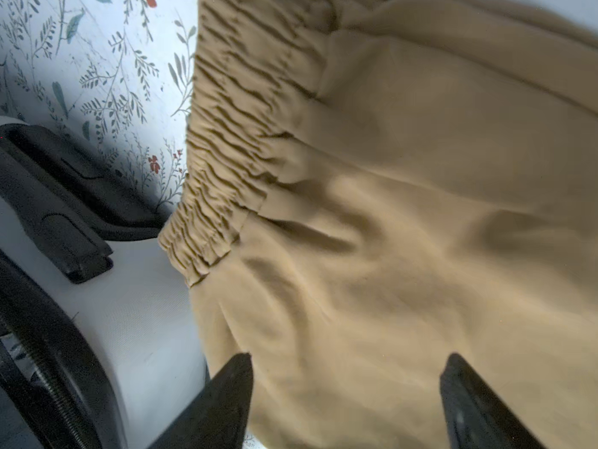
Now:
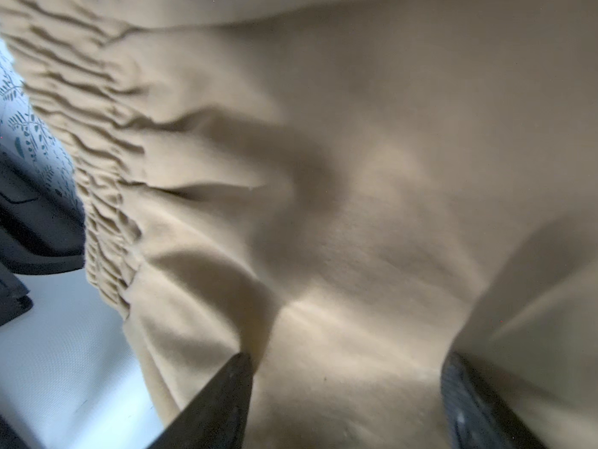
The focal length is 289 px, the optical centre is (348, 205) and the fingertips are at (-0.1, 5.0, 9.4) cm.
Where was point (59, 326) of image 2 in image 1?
[135, 285]
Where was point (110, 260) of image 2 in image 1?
[193, 239]
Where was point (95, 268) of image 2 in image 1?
[174, 239]
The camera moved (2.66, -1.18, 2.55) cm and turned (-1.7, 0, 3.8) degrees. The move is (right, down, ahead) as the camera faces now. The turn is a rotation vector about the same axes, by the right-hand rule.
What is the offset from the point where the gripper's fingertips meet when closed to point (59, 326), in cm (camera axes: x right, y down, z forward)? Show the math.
Match in image 1: (135, 285)
Lens distortion: small
With the camera's turn undone = (135, 285) rotated by (1.7, 0, -3.8) degrees = (142, 290)
Disparity in x = 142 - 59 = 83 px
Pixels from centre = 142 - 348 = -206 px
Depth = (focal length * move right - pixels from centre * move ahead) / disparity = (289 * 2.66 - (-206) * 2.55) / 83 = (768.74 - (-525.3)) / 83 = 1294.04 / 83 = 15.6 cm
Right of the camera: about -15.7 cm
Down from the camera: about 6.1 cm
Offset = (right, down, depth) - fingertips = (-15.7, 6.1, 15.6) - (-0.1, 5.0, 9.4) = (-15.6, 1.1, 6.2) cm
Is that point where the fingertips would close? no
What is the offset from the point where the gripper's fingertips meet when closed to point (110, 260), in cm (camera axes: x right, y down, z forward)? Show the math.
Match in image 1: (193, 239)
Lens distortion: small
With the camera's turn undone = (193, 239) rotated by (1.7, 0, -3.8) degrees = (196, 240)
Disparity in x = 196 - 110 = 86 px
Pixels from centre = 196 - 348 = -152 px
Depth = (focal length * move right - pixels from centre * move ahead) / disparity = (289 * 2.66 - (-152) * 2.55) / 86 = (768.74 - (-387.6)) / 86 = 1156.34 / 86 = 13.4 cm
Right of the camera: about -11.1 cm
Down from the camera: about 2.4 cm
Offset = (right, down, depth) - fingertips = (-11.1, 2.4, 13.4) - (-0.1, 5.0, 9.4) = (-11.0, -2.6, 4.0) cm
Is that point where the fingertips would close? no
